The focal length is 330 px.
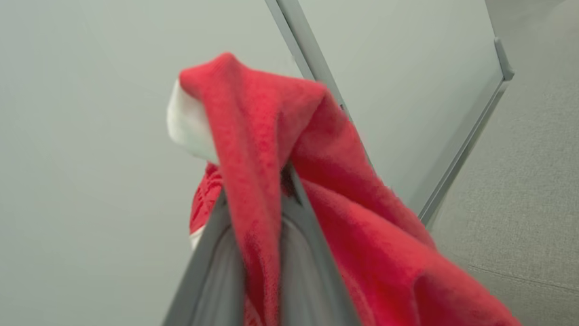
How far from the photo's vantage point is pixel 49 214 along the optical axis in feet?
1.258

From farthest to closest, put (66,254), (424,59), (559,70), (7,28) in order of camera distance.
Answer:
(424,59)
(559,70)
(66,254)
(7,28)

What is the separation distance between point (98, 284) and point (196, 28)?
40.6cm

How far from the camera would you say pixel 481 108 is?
3.992ft

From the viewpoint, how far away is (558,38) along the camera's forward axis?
33.82 inches

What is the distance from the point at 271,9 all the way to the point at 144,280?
0.518 meters

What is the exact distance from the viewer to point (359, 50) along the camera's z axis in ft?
2.565

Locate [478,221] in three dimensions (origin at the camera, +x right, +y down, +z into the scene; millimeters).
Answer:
(288, 87, 538)

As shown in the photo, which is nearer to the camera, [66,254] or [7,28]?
[7,28]

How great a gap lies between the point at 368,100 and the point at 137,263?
2.018ft

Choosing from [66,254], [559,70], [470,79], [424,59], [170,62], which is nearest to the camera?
[66,254]

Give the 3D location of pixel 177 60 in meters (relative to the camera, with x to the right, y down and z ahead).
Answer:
(-0.171, -0.159, 0.482)

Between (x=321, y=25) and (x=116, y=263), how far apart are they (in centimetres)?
59.4

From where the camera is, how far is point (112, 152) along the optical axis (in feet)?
1.410

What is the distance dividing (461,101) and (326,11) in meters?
0.649

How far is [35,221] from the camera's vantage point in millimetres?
373

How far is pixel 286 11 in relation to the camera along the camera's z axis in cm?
63.2

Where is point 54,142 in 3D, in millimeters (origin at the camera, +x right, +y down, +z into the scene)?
(-294, -25, 379)

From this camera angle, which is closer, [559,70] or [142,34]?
[142,34]

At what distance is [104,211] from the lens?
43.0 centimetres

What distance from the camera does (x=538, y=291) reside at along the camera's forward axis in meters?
0.443

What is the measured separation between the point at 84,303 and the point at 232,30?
47.4 centimetres

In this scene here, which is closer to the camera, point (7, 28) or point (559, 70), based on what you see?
point (7, 28)
